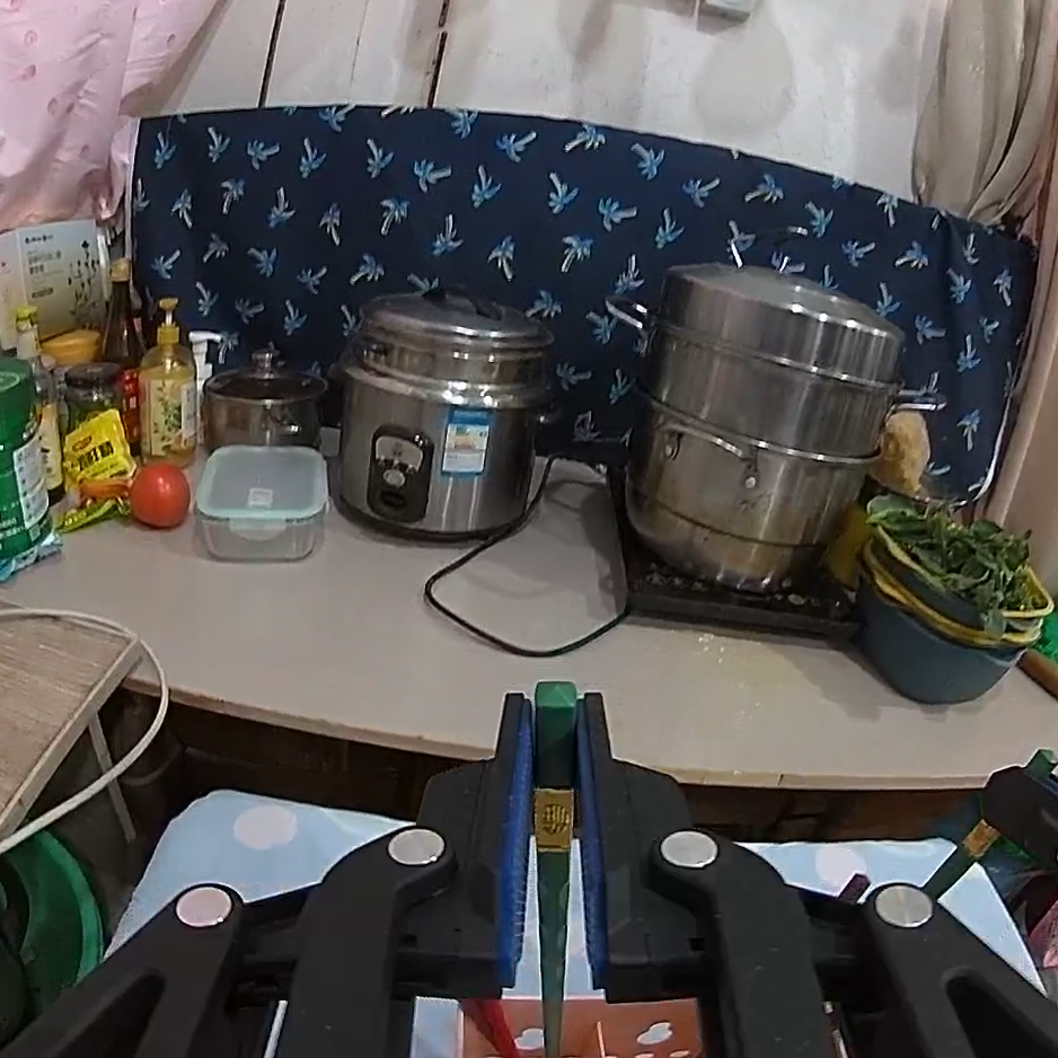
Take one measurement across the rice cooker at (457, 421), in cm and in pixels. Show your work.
Actual size ≈ 22.8 cm
Opposite edges: (343, 399), (535, 437)
Size in pixels = √((535 − 343)² + (437 − 399)²) = 196 px
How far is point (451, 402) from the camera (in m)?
0.73
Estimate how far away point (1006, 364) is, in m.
0.90
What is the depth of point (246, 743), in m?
0.68
